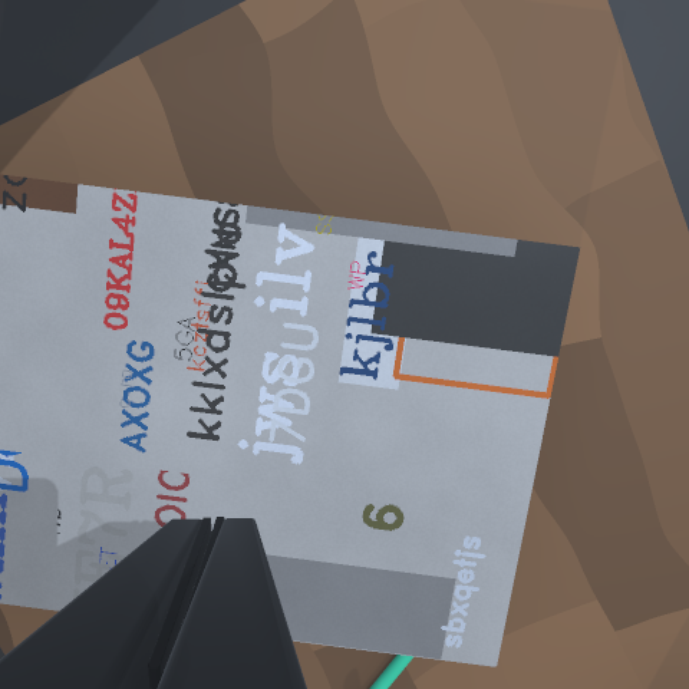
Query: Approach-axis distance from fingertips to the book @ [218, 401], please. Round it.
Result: The approach depth from the fingertips to the book @ [218, 401] is about 0.05 m.
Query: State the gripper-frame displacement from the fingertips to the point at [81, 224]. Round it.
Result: Reaching the point at [81, 224] means the fingers travel 0.04 m left, 0.06 m up and 0.05 m forward.
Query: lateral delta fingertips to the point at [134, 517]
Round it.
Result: Seen from the wrist camera, the point at [134, 517] is offset from the fingertips by 0.03 m left.
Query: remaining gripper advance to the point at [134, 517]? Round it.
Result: In the gripper's forward direction, the gap from the tips to the point at [134, 517] measures 0.05 m.
